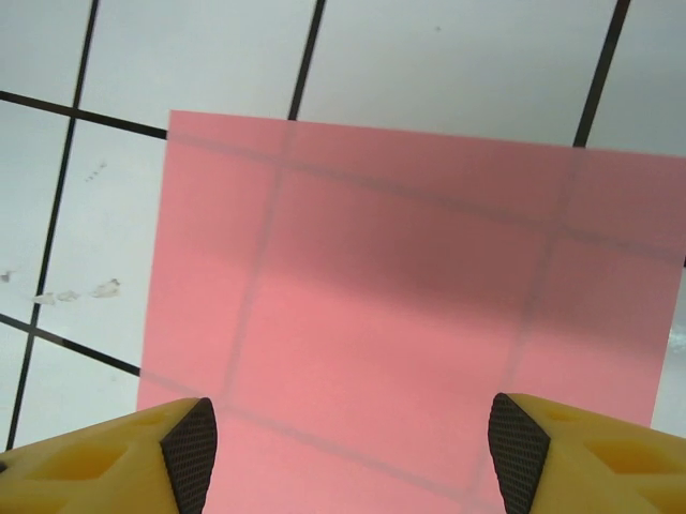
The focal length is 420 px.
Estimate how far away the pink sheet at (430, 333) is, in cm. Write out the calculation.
Real size ≈ 18.9 cm
Opposite edges: (149, 306), (663, 357)
Apparent size = √((663 - 149)² + (357 - 306)²) = 517 px
Depth = focal length × real size / apparent size = 420 × 18.9 / 517 = 15.4 cm
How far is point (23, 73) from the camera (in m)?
0.188
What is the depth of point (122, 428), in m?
0.075
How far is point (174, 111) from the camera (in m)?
0.171
